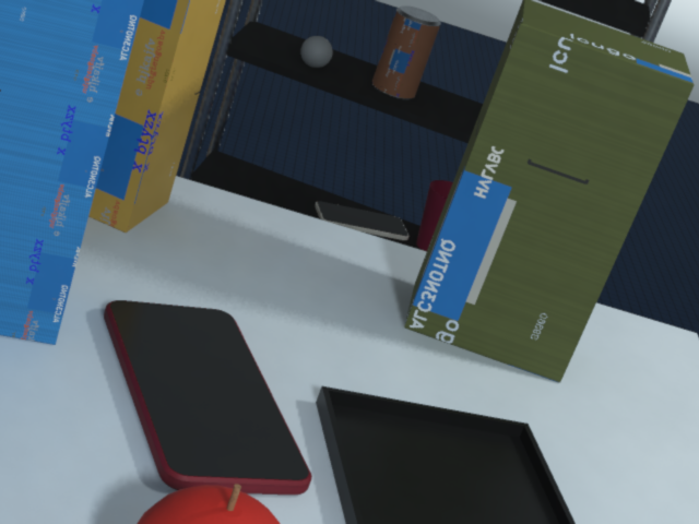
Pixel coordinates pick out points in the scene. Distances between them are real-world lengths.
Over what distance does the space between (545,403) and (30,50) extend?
34.3cm

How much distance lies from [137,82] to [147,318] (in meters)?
0.139

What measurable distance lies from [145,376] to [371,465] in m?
0.113

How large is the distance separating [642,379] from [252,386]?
10.76 inches

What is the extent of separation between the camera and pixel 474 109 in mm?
2051

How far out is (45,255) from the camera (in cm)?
62.5

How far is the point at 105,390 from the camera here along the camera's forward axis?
0.630m

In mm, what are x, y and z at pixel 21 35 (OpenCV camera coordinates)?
(-138, -95, 574)

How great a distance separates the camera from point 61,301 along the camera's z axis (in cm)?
63.8

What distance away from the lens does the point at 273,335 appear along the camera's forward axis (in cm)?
72.4

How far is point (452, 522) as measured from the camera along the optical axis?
618 mm

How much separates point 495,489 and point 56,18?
0.974 ft

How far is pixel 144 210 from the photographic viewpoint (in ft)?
2.588

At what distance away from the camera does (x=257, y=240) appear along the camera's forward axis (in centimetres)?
82.0

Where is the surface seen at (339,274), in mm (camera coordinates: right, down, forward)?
(-6, 7, 814)

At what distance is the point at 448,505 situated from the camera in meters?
0.629

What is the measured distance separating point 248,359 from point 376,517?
0.116 meters

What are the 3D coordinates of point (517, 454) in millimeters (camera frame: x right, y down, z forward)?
(84, 97, 689)
